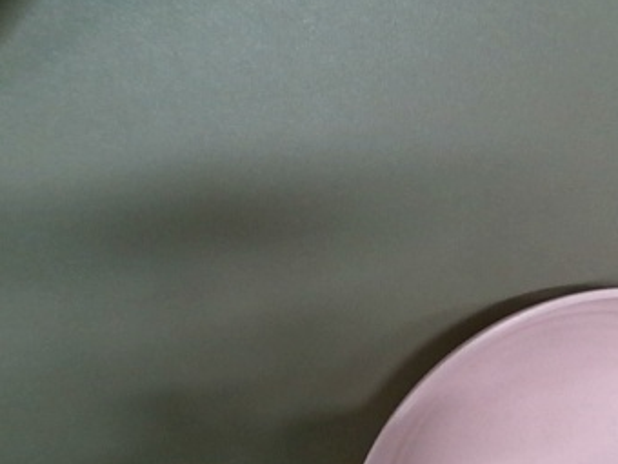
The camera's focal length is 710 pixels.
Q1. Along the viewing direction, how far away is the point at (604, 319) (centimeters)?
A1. 24.8 cm

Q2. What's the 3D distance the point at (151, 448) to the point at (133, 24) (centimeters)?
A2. 14.0 cm

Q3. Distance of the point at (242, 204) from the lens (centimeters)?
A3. 23.9 cm

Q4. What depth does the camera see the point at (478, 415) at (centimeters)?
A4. 25.7 cm

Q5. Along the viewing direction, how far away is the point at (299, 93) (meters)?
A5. 0.234 m

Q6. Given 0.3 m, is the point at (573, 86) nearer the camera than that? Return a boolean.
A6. true

